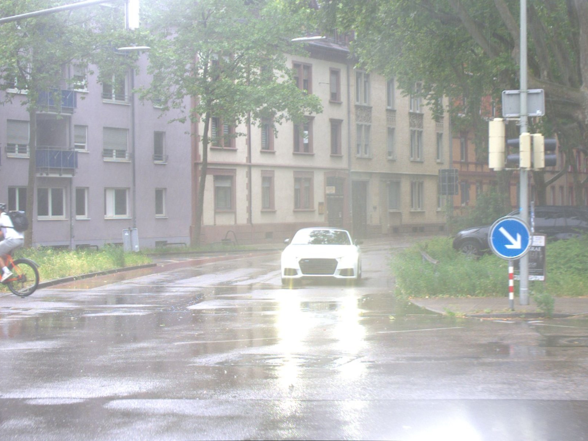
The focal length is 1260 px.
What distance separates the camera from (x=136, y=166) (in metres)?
60.3

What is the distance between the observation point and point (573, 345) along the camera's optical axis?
19.2 m

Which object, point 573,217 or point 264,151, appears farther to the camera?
point 264,151

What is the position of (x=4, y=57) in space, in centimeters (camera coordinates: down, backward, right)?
(-610, -4742, -1094)

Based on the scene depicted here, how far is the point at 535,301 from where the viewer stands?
2152 cm

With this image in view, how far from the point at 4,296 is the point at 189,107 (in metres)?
34.4

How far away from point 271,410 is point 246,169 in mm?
58658

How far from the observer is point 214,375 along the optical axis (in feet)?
37.6

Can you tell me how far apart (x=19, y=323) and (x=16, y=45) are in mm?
22972

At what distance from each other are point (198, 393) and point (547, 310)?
9.96 meters

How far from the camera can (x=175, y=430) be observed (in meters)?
8.57

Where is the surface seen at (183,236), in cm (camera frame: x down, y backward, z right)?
(82, -6340, -556)

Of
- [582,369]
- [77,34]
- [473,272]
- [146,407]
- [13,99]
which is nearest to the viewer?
[146,407]

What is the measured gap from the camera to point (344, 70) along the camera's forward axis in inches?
3044

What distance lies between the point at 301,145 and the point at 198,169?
33.0ft

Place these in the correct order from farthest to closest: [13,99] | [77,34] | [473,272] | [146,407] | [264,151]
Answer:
1. [264,151]
2. [13,99]
3. [77,34]
4. [473,272]
5. [146,407]

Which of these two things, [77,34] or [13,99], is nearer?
[77,34]

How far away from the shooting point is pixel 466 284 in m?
24.2

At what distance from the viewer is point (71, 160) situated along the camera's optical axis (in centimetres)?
5552

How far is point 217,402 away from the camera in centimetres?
993

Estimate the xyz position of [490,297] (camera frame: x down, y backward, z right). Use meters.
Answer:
(1.45, -23.81, 3.70)

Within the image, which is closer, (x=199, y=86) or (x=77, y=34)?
(x=77, y=34)

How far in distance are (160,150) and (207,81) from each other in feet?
17.7
